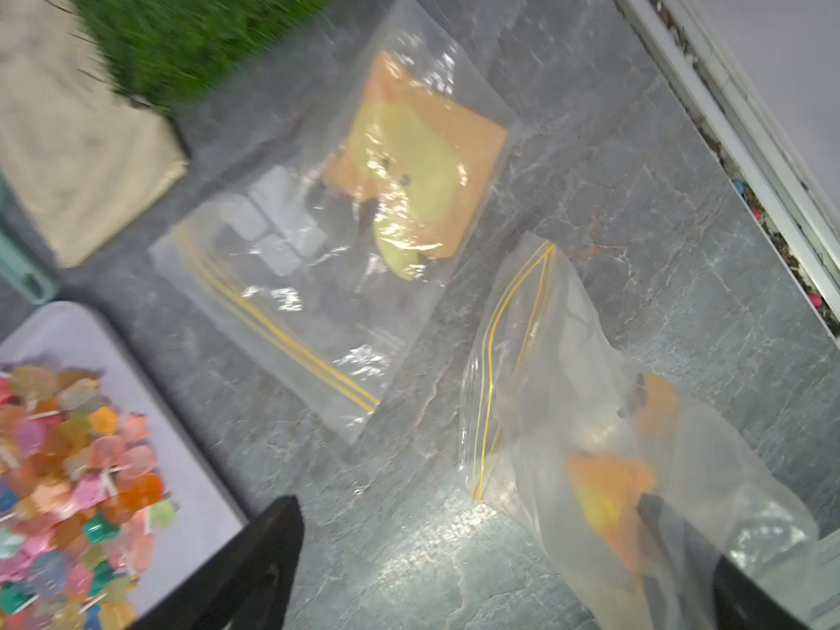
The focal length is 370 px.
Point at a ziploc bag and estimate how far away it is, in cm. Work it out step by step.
Pixel: (314, 258)
Opposite edges: (246, 350), (499, 97)
Apparent span = sqrt((499 - 246)^2 + (350 - 97)^2) = 358 px
Real span ≈ 26.0 cm
Depth = focal length * real span / apparent span = 370 * 26.0 / 358 = 26.9 cm
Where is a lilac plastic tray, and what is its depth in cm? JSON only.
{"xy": [66, 337], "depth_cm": 29.3}
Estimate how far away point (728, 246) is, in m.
0.259
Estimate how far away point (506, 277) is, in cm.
26.5
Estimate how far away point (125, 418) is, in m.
0.293
